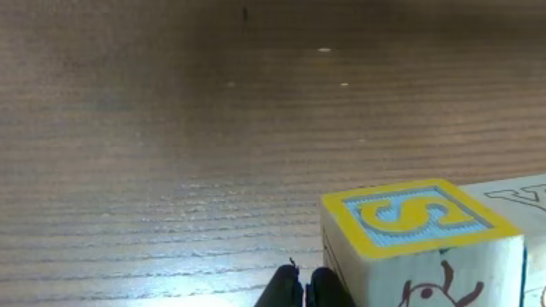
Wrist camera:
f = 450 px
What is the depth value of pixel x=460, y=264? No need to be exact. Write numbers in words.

Eight centimetres

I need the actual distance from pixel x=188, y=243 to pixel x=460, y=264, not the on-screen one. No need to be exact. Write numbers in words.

Fourteen centimetres

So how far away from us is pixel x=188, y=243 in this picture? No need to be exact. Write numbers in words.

Twenty centimetres

